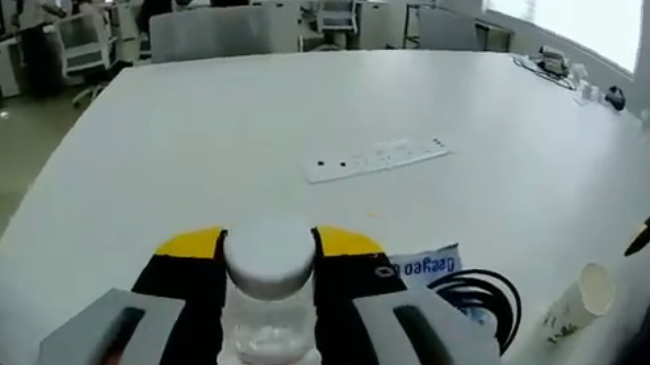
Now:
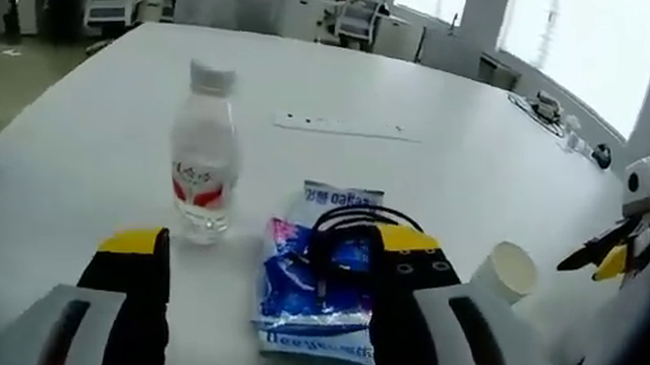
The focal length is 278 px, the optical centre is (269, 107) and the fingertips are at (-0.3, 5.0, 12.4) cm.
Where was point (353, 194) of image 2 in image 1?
[428, 259]
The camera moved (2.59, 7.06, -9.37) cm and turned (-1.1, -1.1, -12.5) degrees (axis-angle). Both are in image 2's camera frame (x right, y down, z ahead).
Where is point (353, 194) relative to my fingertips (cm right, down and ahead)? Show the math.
Same point in image 1: (428, 259)
Lens distortion: too large to triangulate
Depth ≈ 30.3 cm
Right of the camera ≈ 9.9 cm
Down from the camera ≈ 10.2 cm
Offset = (right, down, depth) - fingertips = (9.9, 10.2, 30.3) - (-0.3, 5.0, 12.4) = (10.2, 5.2, 17.9) cm
Is that point where the fingertips would close? no
